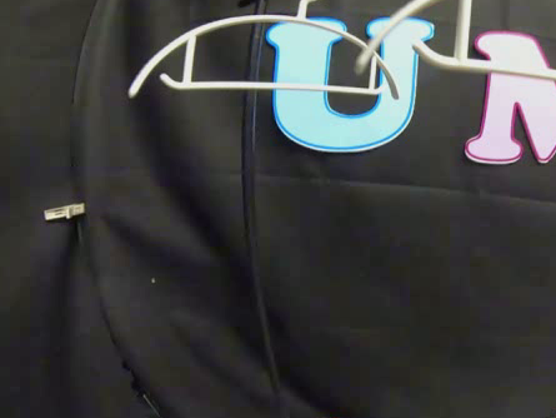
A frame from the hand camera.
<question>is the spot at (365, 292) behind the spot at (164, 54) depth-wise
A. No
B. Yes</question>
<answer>B</answer>
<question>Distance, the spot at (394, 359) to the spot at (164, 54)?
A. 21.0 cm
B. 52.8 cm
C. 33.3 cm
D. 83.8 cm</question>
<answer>D</answer>
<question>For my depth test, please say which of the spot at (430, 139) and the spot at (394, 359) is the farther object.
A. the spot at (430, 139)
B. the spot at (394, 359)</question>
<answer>B</answer>
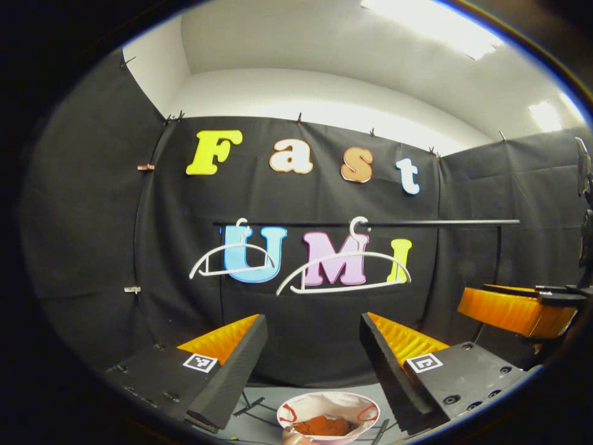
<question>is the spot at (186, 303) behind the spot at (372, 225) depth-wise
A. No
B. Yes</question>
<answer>B</answer>
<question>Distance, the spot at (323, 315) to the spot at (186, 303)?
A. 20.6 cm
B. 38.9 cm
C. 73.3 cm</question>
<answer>C</answer>
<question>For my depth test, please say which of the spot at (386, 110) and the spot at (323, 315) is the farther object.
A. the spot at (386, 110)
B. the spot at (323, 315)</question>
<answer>A</answer>
